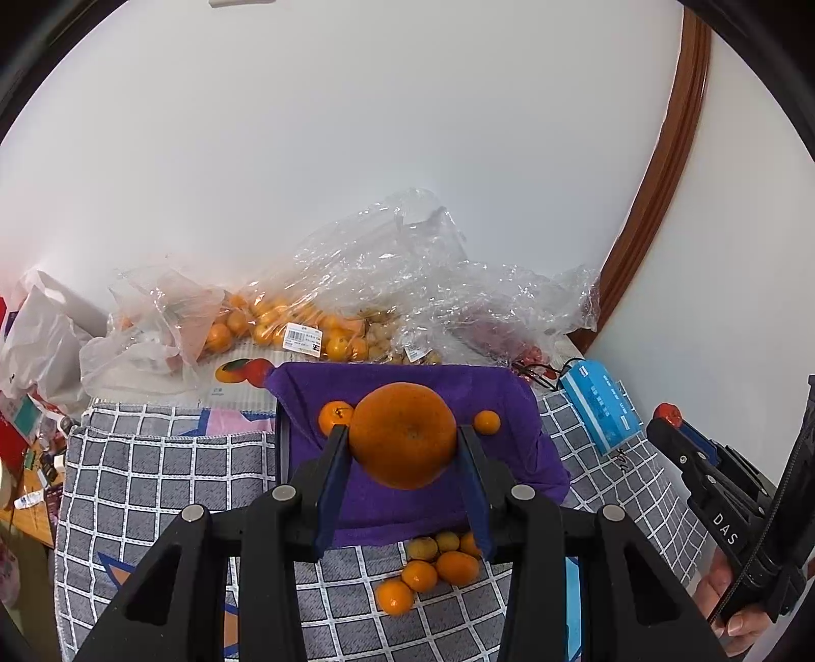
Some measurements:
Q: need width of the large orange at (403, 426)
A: 3.9 cm.
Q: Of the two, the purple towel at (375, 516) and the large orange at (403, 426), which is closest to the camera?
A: The large orange.
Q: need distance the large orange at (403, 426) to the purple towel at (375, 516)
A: 22.7 cm.
